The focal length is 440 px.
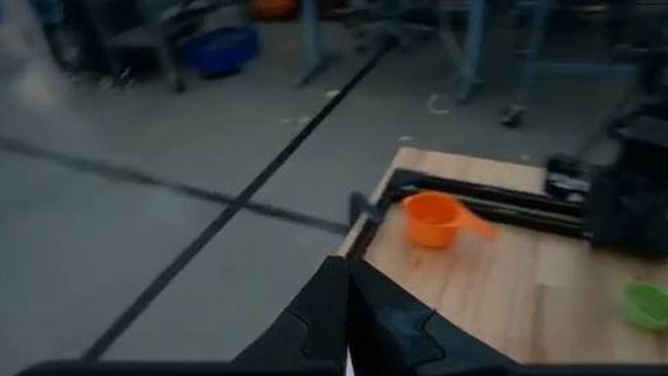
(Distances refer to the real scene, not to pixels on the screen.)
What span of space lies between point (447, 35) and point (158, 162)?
8.536 ft

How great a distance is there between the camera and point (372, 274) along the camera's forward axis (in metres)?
0.093

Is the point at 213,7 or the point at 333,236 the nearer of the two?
the point at 333,236

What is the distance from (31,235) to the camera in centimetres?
217.9

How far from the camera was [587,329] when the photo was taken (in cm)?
56.6

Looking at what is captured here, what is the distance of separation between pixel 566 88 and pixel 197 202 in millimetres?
2643

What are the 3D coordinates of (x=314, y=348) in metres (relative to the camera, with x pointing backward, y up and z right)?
(-0.061, -0.023, -0.003)

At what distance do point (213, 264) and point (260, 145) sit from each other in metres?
1.068

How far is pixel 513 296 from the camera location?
0.616 m

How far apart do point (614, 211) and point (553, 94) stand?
298.5cm

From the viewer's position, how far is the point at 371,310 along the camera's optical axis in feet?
0.263

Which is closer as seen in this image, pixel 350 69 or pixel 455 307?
pixel 455 307

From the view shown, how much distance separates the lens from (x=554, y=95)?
10.185 ft

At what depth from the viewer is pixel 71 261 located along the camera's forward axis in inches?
78.89

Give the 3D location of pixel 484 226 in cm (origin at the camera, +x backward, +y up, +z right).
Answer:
(-68.2, -5.9, 22.8)

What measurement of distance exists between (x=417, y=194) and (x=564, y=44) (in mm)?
3288

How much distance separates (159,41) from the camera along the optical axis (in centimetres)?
358.5

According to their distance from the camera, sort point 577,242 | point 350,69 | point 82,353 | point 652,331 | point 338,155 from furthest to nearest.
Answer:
point 350,69 → point 338,155 → point 82,353 → point 577,242 → point 652,331

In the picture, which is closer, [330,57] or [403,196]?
[403,196]

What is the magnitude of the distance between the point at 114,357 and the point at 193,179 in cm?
117.4

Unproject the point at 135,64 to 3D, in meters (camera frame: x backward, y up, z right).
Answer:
(-4.032, 1.147, -1.853)

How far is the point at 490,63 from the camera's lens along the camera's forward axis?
364.5cm

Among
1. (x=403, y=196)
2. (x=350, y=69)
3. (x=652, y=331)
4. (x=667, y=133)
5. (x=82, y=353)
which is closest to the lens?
(x=667, y=133)
